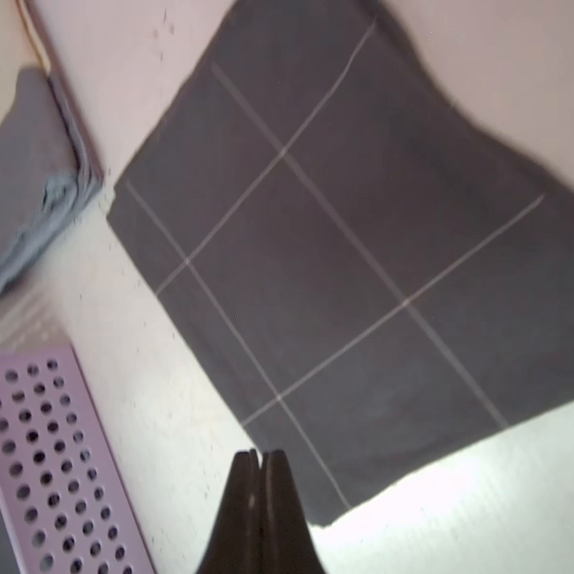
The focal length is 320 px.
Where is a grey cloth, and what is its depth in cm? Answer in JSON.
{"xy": [398, 292], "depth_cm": 16.1}
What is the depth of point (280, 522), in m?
0.067
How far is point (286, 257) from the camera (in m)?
0.185
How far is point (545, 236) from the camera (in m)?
0.136
